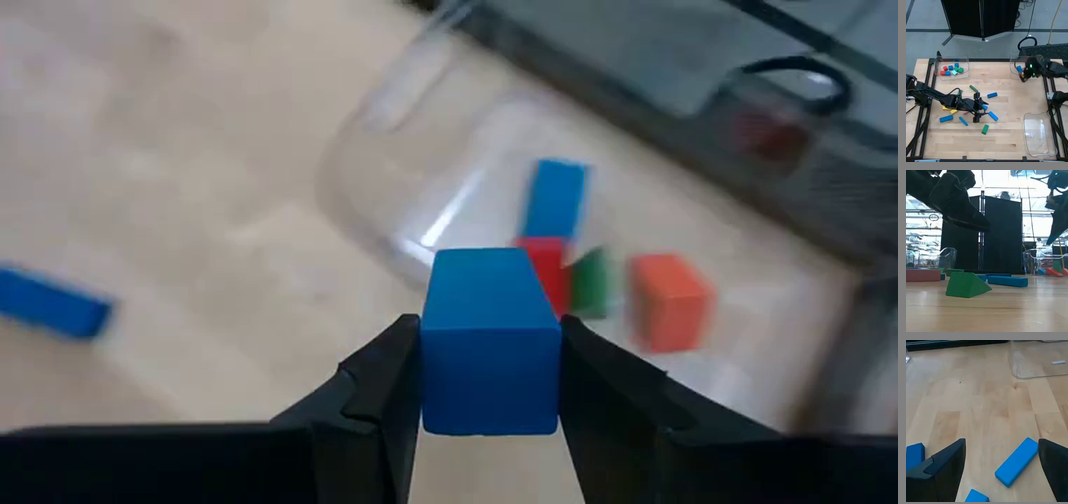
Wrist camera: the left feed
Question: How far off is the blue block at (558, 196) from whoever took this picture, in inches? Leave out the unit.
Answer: 10.5

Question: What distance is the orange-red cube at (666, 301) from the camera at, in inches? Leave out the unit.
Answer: 9.7

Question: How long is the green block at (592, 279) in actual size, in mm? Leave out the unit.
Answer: 35

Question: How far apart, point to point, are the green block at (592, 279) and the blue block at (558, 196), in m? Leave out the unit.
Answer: 0.056

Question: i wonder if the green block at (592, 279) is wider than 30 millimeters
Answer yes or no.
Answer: no

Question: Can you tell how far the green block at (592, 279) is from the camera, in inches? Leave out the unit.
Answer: 9.5

